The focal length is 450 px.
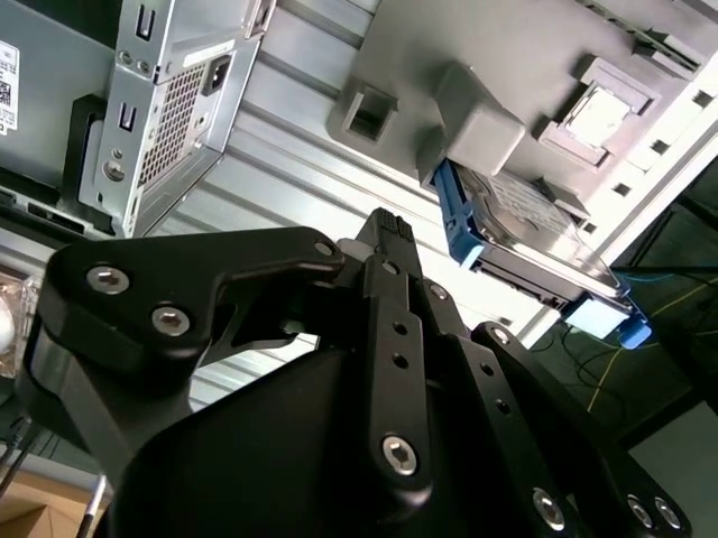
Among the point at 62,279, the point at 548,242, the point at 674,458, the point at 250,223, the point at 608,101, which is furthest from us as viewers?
the point at 674,458

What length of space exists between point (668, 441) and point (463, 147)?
1.951 metres

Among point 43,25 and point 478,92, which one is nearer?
point 43,25

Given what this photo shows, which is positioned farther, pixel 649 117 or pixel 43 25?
pixel 649 117

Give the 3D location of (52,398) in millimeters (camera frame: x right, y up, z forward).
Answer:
(-55, -24, 79)

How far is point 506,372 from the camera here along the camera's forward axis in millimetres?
111

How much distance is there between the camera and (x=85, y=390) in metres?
0.069

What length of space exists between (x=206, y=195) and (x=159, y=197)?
0.393 ft

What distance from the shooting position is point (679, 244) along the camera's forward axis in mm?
1279

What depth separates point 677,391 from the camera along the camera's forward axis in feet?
5.299

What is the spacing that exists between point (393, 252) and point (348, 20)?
239 millimetres

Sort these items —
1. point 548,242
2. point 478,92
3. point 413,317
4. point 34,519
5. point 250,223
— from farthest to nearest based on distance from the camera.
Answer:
point 34,519 → point 250,223 → point 548,242 → point 478,92 → point 413,317

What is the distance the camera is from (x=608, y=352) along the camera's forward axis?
1529 millimetres

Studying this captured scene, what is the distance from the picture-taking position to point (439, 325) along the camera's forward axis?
11.1cm

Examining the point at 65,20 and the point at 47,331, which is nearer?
the point at 47,331

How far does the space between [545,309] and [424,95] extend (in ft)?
0.793

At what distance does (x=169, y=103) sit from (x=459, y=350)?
21.5cm

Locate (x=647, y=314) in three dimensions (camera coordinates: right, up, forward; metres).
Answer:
(0.938, -0.154, 1.419)

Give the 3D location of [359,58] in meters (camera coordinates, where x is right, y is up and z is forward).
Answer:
(0.001, 0.149, 0.317)

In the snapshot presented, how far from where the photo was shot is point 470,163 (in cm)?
20.9

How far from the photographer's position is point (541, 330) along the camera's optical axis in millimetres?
445

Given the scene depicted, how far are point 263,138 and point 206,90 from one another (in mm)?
74

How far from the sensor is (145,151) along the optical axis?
0.192 metres
